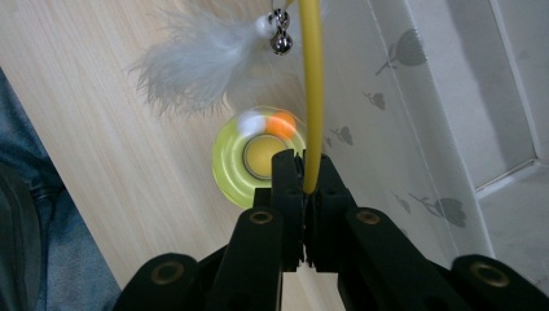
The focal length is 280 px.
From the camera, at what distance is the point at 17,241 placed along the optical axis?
29.4cm

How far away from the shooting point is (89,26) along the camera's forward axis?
292 millimetres

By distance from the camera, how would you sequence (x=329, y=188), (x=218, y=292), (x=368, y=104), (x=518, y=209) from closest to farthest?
(x=218, y=292), (x=329, y=188), (x=368, y=104), (x=518, y=209)

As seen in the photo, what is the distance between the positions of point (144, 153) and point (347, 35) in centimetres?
23.9

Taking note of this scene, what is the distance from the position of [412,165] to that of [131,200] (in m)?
0.281

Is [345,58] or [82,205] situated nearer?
[345,58]

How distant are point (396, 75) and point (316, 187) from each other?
10.6 centimetres

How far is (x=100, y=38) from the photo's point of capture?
29.4 cm

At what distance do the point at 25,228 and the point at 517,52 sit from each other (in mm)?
612

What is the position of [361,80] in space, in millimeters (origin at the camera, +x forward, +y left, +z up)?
(191, -60, 50)

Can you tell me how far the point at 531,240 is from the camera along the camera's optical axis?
26.8 centimetres

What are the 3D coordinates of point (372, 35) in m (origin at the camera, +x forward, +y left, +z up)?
(0.163, -0.057, 0.070)

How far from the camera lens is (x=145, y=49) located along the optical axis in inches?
11.85

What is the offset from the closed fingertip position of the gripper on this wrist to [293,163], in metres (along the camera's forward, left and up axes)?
(-0.003, 0.001, 0.003)

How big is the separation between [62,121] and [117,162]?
69mm

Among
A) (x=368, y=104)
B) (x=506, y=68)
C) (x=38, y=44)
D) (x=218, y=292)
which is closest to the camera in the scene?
(x=218, y=292)

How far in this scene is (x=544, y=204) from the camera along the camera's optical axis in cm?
30.7

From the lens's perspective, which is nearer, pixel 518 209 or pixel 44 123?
pixel 44 123

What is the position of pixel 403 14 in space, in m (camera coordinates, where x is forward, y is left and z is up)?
(0.138, -0.064, 0.069)

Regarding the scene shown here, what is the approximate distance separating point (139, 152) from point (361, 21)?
256 mm

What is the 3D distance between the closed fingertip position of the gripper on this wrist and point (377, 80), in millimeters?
98

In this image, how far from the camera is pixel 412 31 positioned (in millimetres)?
137

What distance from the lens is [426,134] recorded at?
0.514 ft

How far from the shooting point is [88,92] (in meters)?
0.296

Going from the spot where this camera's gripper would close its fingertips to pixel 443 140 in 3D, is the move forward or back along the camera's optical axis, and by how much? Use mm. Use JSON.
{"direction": "forward", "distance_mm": 37}

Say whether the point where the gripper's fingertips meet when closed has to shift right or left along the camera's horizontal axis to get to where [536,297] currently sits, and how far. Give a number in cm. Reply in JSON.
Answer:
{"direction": "right", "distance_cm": 3.9}

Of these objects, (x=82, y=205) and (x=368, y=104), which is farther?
(x=82, y=205)
